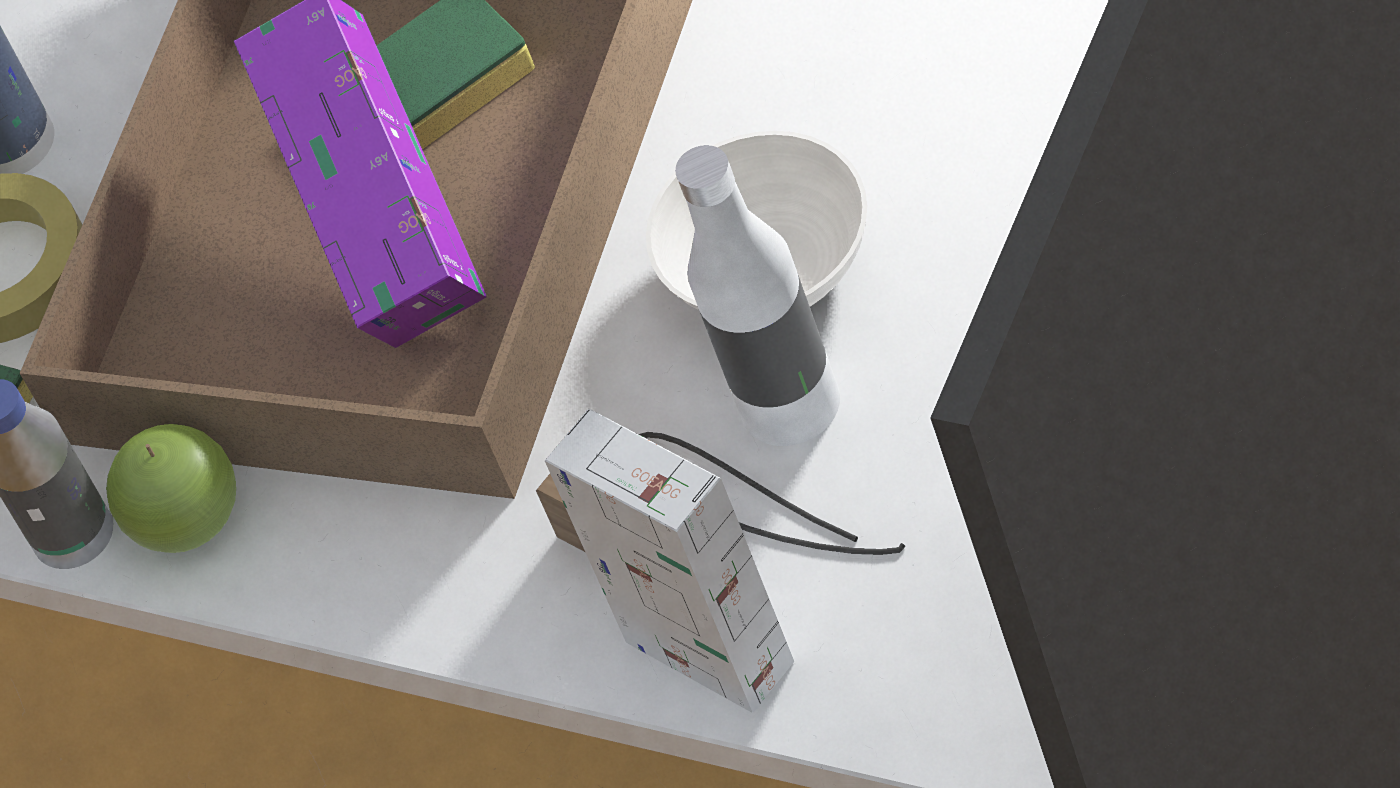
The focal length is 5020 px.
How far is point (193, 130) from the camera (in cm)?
317.0
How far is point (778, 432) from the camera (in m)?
2.923
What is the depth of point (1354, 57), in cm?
288.1
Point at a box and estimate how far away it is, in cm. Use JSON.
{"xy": [670, 559], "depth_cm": 272.3}
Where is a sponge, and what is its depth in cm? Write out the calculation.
Position in the image: (452, 64)
Endpoints: (399, 97), (506, 21)
Apparent size = √((506 - 399)² + (97 - 21)²) = 131 px
Physical size ≈ 8.3 cm
Depth = focal length · physical size / apparent size = 5020 · 8.3 / 131 = 318.1 cm
